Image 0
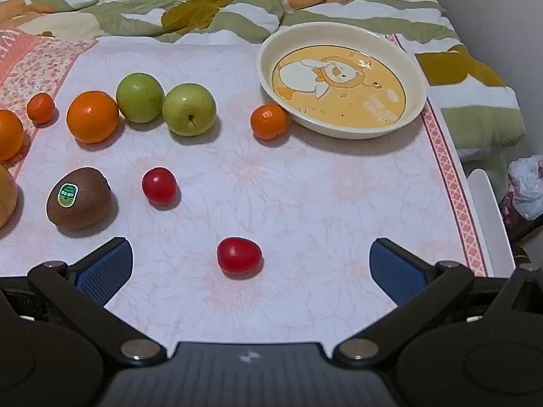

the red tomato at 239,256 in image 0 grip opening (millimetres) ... 35
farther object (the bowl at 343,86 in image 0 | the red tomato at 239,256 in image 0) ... bowl
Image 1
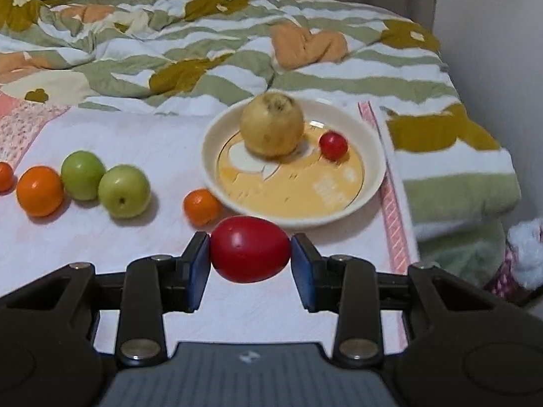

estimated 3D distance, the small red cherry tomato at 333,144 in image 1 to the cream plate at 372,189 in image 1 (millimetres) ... 81
